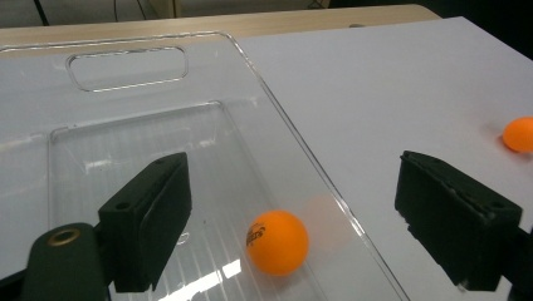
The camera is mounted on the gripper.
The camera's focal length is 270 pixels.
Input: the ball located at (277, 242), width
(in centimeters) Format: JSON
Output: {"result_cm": 3.9}
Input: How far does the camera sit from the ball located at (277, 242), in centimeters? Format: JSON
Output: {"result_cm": 16.4}
